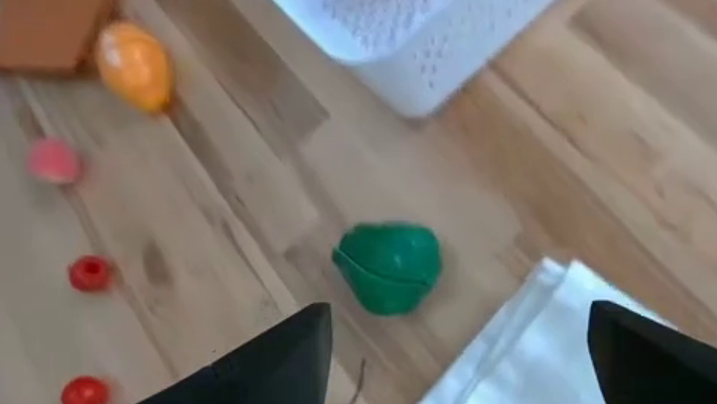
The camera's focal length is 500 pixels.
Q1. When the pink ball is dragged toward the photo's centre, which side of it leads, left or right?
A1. Right

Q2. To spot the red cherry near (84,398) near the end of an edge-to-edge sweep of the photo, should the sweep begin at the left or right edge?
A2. Right

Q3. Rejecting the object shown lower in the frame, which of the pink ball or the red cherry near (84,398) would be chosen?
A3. The pink ball

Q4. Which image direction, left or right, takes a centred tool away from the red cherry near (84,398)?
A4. Right

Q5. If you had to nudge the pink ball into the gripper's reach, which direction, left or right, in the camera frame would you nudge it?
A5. Right

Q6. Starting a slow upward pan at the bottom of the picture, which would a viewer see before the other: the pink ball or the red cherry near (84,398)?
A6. The red cherry

